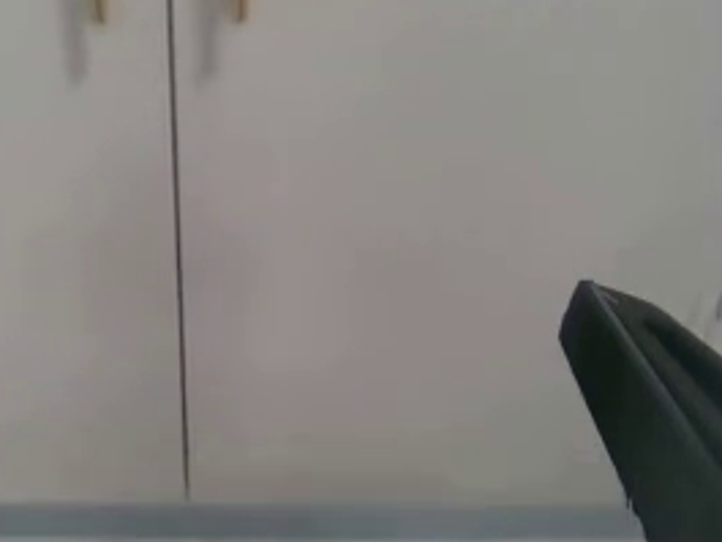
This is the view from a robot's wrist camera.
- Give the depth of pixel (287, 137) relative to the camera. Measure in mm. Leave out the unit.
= 617
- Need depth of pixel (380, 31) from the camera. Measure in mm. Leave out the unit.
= 584
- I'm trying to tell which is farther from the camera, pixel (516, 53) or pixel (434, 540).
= pixel (434, 540)
